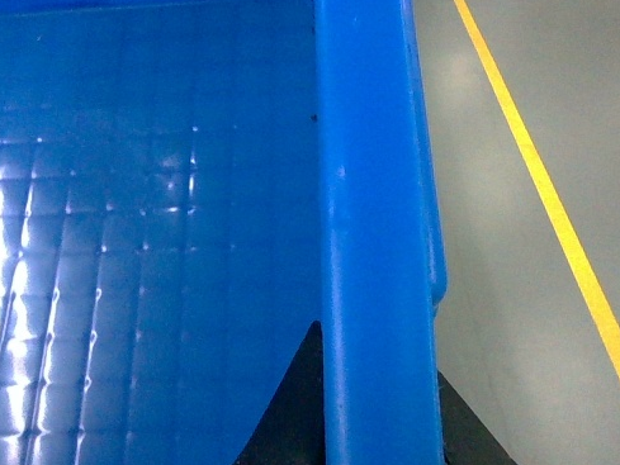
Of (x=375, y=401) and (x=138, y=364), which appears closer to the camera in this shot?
(x=375, y=401)

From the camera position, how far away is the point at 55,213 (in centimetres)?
25.7

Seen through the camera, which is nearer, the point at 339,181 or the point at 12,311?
the point at 339,181

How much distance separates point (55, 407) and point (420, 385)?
0.211m

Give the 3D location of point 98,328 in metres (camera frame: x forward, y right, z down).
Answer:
(0.235, -0.098, 0.045)

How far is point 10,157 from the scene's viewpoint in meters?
0.268

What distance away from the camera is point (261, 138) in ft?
0.857

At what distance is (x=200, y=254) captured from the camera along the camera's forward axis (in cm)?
24.4

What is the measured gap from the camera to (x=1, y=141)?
10.67 inches

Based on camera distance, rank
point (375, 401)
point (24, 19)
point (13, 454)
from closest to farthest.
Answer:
point (375, 401)
point (13, 454)
point (24, 19)

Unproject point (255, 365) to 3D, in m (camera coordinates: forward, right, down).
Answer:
(0.226, -0.024, 0.059)

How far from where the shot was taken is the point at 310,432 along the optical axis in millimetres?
69

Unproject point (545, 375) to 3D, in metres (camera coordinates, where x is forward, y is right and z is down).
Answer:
(1.141, 0.522, 0.318)

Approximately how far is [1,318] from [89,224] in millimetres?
59

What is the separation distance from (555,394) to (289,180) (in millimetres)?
1093

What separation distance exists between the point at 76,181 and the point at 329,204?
0.737ft

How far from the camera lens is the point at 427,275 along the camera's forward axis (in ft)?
0.242

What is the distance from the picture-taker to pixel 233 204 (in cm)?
25.1

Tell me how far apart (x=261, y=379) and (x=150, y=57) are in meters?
0.184

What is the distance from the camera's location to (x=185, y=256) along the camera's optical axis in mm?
244

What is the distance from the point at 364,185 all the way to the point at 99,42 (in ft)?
0.869

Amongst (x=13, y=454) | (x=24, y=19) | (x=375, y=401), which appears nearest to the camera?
(x=375, y=401)
